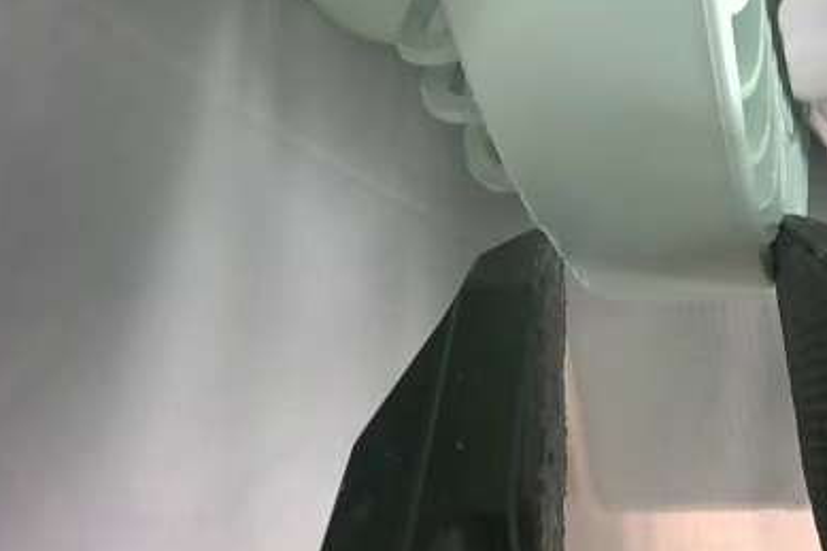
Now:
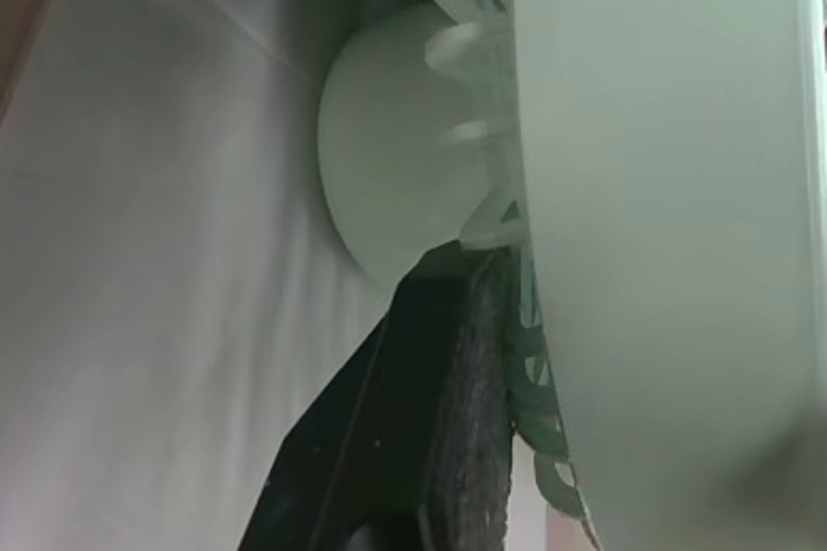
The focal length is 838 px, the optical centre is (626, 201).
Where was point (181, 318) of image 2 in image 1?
[18, 393]
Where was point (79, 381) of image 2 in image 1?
out of view
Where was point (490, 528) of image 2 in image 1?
on the gripper
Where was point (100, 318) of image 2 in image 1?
out of view
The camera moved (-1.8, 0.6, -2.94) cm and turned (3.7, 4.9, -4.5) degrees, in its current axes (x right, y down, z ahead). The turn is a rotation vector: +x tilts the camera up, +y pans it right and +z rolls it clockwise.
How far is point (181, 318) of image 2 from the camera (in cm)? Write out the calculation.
Match in image 1: (18, 393)
Lens distortion: too large to triangulate
Depth by eye: about 11.9 cm
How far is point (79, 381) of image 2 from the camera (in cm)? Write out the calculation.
Match in image 1: out of view, so can't triangulate
Depth by eye: about 10.3 cm
